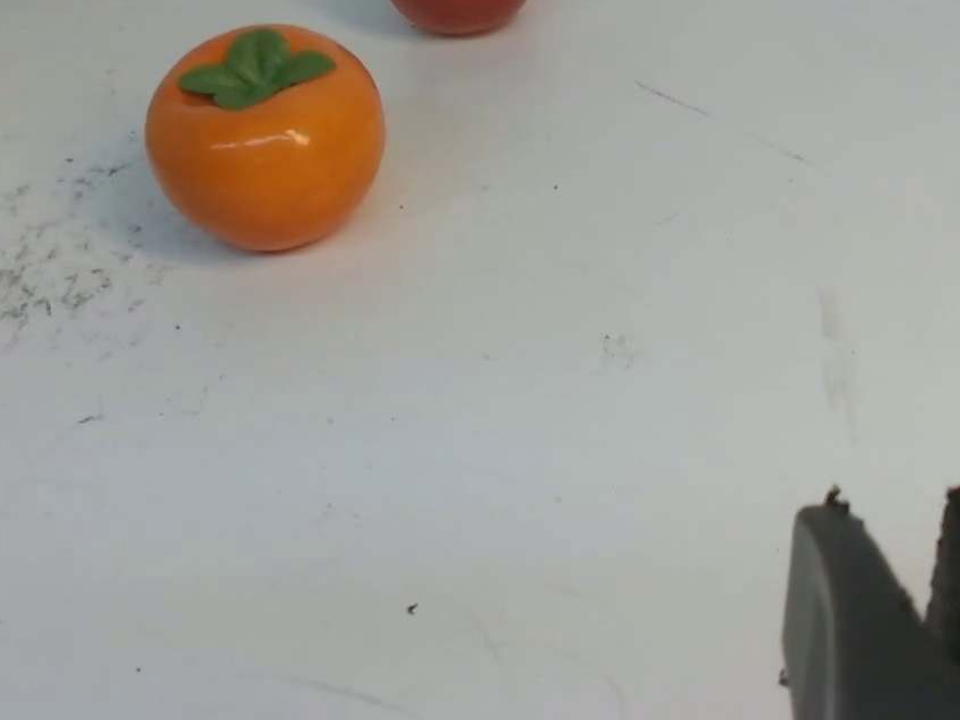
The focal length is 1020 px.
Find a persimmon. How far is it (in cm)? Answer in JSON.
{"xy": [262, 119], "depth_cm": 33.5}
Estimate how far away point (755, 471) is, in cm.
28.0
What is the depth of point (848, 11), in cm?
46.1
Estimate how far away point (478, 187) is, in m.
0.391
